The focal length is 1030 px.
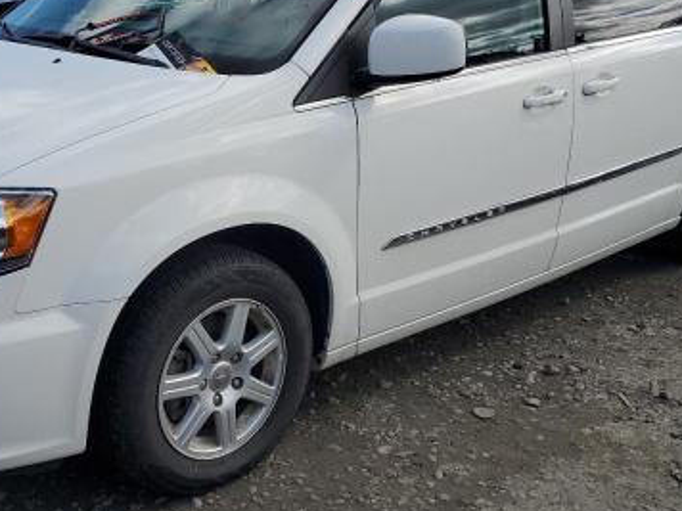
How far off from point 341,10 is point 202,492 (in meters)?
1.54

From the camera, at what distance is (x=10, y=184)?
2.52 metres

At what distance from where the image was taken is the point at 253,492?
3.16 metres

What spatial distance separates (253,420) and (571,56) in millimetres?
1877

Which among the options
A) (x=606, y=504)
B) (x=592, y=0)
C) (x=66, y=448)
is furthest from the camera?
(x=592, y=0)

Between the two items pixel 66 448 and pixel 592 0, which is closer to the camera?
pixel 66 448

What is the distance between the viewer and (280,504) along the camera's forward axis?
10.2 ft

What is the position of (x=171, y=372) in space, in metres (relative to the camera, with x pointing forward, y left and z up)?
(2.95, 0.49, -0.34)

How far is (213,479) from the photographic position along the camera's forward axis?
122 inches

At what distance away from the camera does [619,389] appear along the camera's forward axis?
13.1 ft

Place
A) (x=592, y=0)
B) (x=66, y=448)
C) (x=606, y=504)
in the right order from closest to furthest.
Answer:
(x=66, y=448)
(x=606, y=504)
(x=592, y=0)

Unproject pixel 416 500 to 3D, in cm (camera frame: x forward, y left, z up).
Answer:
(316, -22, -74)

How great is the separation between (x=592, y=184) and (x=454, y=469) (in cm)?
144

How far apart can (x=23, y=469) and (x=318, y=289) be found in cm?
107

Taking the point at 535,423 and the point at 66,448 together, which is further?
the point at 535,423

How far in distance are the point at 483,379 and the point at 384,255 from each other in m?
0.86

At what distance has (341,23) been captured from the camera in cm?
317

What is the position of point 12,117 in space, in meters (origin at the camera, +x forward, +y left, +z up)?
(2.81, 0.93, 0.39)

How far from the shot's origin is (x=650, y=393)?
13.0 feet

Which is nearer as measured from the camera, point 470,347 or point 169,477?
point 169,477

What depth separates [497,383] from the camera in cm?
396

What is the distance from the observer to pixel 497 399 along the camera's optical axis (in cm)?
385

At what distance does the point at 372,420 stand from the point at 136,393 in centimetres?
111
